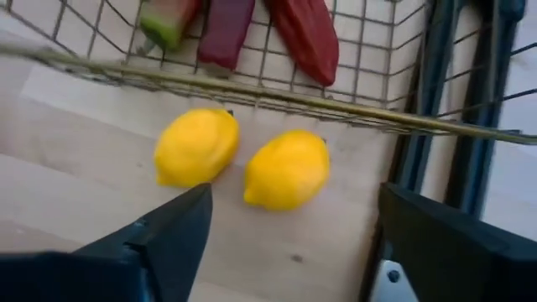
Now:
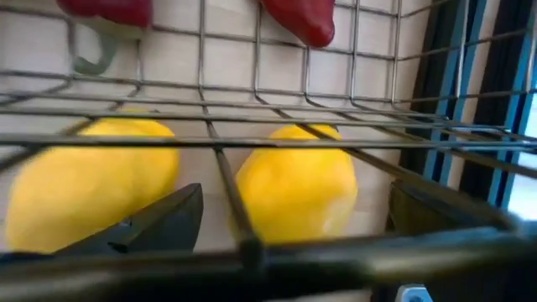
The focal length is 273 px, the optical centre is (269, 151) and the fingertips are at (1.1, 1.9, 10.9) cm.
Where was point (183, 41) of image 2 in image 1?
[249, 80]
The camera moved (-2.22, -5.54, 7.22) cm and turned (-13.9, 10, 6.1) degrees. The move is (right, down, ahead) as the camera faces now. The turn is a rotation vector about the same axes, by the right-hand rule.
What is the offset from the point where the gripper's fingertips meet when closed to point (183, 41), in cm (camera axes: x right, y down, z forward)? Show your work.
Same point in image 1: (249, 80)
Lens distortion: small
Without the rotation = (249, 80) rotated by (13.9, -10, -6.1) degrees = (183, 5)
Shift in y = 5 - 41 = -36 px
Pixels from centre = 5 - 151 = -146 px
Depth = (focal length · move down - pixels from centre · move ahead) / shift = (273 · (-5.54) - (-146) · 7.22) / (-36) = (-1512.42 - (-1054.12)) / (-36) = -458.3 / (-36) = 12.7 cm
Right of the camera = (x - centre x) · depth / focal length = (183 - 269) · 12.7 / 273 = -4.0 cm
Down from the camera = (y - centre y) · depth / focal length = (41 - 151) · 12.7 / 273 = -5.1 cm
Offset = (right, down, depth) - fingertips = (-4.0, -5.1, 12.7) - (1.1, 1.9, 10.9) = (-5.1, -7.0, 1.8) cm
Between the fingers? no
